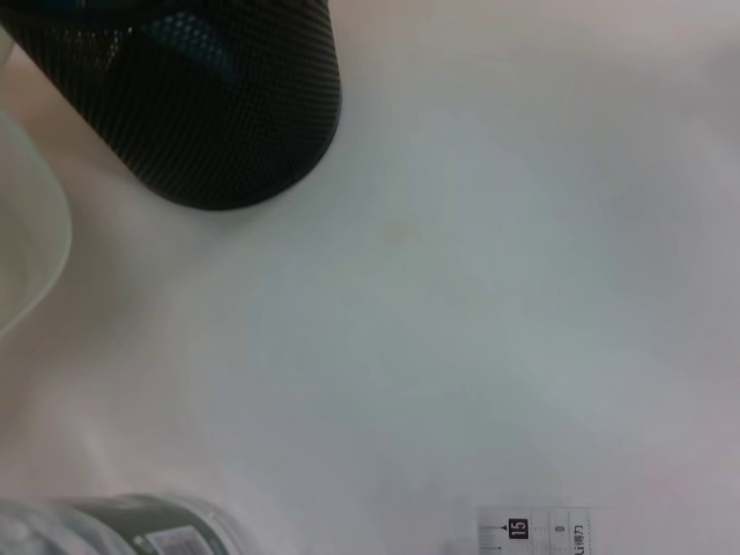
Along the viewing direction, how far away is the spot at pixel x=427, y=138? 23.4 cm
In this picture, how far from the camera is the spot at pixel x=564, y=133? 23.2 cm
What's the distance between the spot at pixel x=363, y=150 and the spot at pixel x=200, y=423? 10.2 cm
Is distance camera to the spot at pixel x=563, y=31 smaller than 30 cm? yes
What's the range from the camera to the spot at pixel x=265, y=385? 21.5 cm
